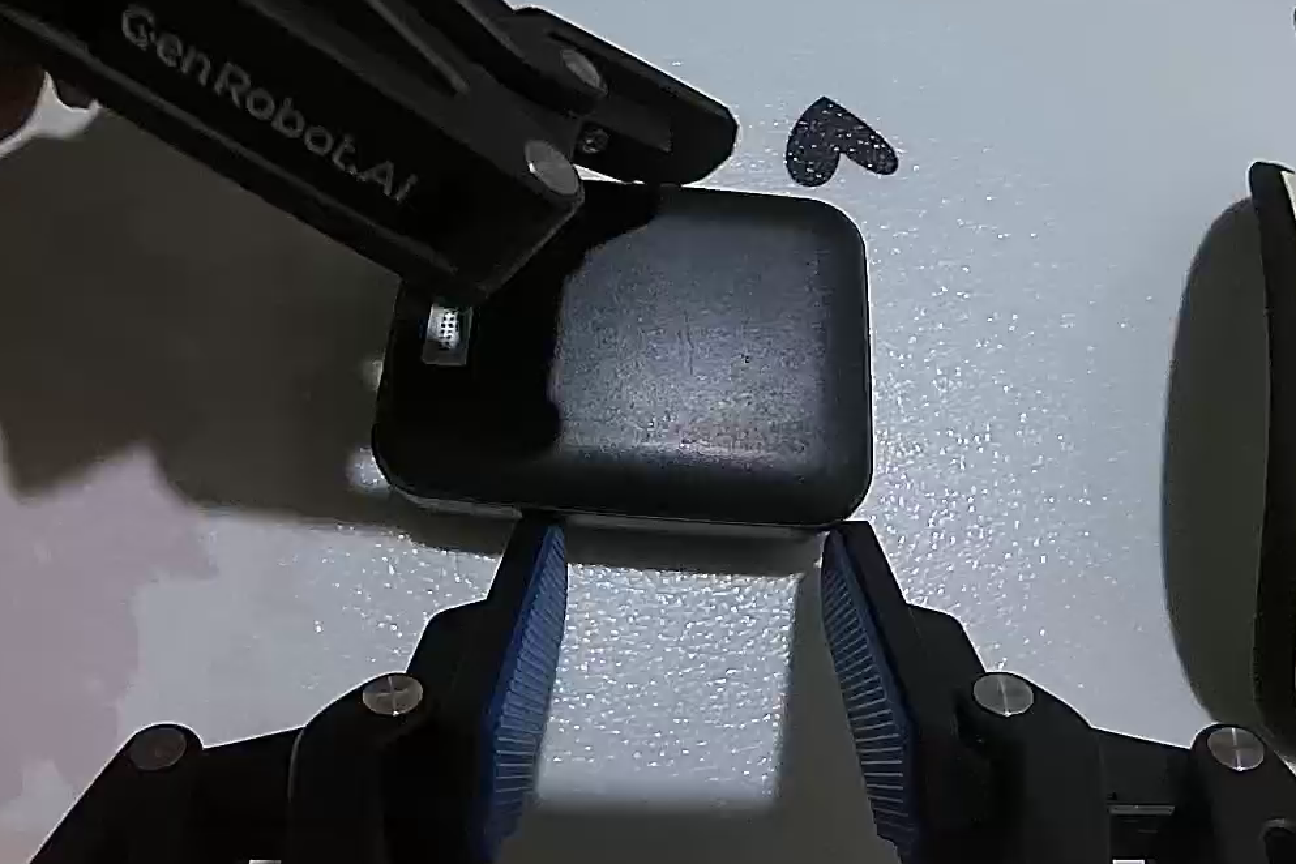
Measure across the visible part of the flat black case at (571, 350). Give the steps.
Actual size: about 8.3 cm
Edge pixels: (389, 342), (869, 365)
Apparent size = sqrt((869 - 389)^2 + (365 - 342)^2) = 481 px
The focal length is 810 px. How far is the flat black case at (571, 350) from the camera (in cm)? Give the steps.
Depth = focal length * actual size / apparent size = 810 * 8.3 / 481 = 14.0 cm
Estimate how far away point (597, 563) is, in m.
0.142
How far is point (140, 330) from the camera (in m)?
0.151
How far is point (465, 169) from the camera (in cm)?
8.3
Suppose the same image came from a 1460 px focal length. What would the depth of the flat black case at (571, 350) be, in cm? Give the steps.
Depth = focal length * actual size / apparent size = 1460 * 8.3 / 481 = 25.2 cm
